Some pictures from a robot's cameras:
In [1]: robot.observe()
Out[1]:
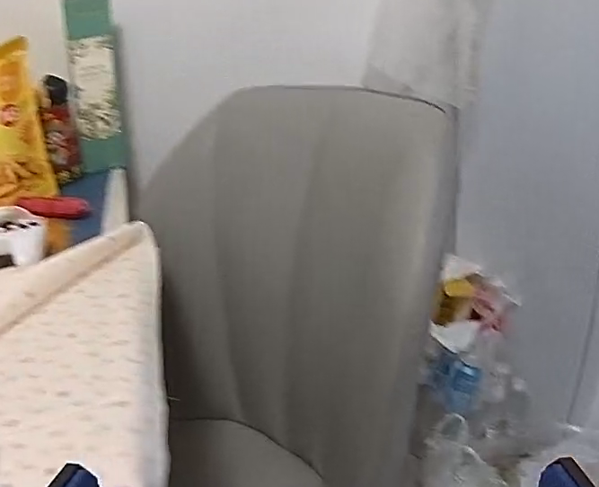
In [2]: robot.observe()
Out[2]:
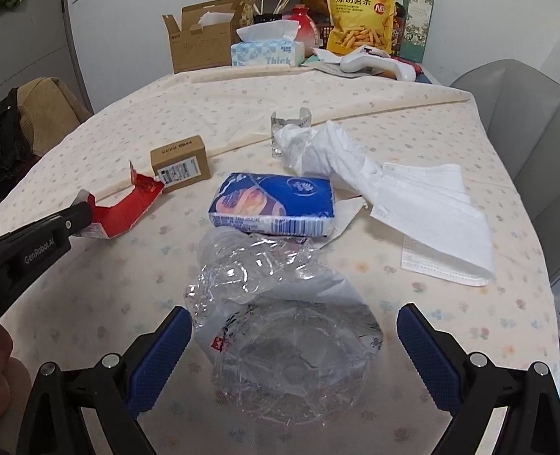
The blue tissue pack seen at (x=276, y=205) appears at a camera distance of 0.15 m.
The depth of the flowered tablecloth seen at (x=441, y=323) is 0.12 m.
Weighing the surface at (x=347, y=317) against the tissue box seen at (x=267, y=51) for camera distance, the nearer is the surface at (x=347, y=317).
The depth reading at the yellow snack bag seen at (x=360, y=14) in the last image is 0.51 m.
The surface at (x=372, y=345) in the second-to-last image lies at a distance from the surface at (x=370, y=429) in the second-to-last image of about 0.08 m.
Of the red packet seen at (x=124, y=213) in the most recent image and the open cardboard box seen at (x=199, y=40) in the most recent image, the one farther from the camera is the open cardboard box.
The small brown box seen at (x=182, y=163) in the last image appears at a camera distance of 0.19 m.
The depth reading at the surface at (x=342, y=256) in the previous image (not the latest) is 0.59 m.
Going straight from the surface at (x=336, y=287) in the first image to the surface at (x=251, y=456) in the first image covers 0.29 m.
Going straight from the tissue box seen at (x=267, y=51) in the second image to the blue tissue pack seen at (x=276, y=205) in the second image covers 0.44 m.
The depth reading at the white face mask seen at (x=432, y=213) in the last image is 0.15 m.
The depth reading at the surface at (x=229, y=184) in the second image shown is 0.17 m.
